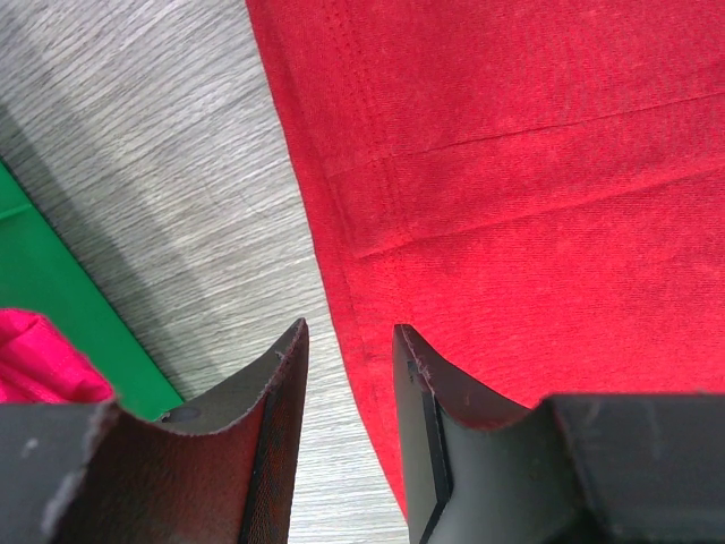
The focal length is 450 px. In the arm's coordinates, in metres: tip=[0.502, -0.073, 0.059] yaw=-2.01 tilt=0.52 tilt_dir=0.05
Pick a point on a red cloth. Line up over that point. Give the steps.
Red cloth: at (510, 161)
Going straight down, the gripper lands at: (379, 280)
Offset right in the image: about 0.045 m
Offset up in the image: about 0.052 m
Image right, in the arm's axes = (cos(yaw), sin(yaw)) = (cos(-2.01), sin(-2.01)) = (-0.425, -0.905)
Image up, in the arm's axes = (-sin(yaw), cos(yaw)) = (0.905, -0.425)
Move = offset right * image right + offset up * image up = 0.045 * (-0.425, -0.905) + 0.052 * (0.905, -0.425) = (0.028, -0.063) m
Target = tip + move = (0.502, -0.073) + (0.028, -0.063) = (0.530, -0.136) m
Length of the move = sqrt(0.028^2 + (-0.063)^2) = 0.069 m
Lined up to begin with (within 0.02 m)? 0.069 >= 0.02, so no
